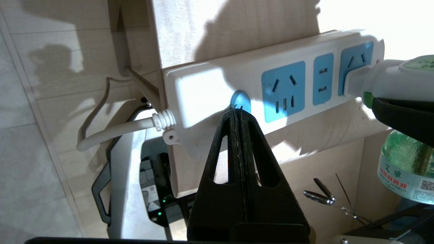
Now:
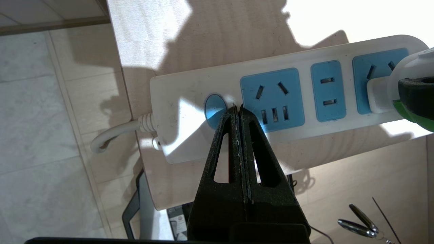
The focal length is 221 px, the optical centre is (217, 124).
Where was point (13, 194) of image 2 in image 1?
out of view
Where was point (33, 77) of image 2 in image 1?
out of view
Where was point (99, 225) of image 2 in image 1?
[62, 195]
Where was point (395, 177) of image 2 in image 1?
[339, 150]
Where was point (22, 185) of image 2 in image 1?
out of view
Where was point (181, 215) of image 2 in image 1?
[153, 186]
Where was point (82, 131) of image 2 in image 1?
[38, 95]
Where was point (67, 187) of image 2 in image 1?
[22, 157]
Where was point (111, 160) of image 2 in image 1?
[73, 129]
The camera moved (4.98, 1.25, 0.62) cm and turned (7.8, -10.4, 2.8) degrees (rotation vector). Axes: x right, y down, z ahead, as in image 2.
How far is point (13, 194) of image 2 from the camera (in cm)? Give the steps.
Same point in image 1: out of view, so can't triangulate
Depth ≈ 80.5 cm
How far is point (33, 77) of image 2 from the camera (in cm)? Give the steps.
Same point in image 1: out of view, so can't triangulate
Depth ≈ 76.9 cm
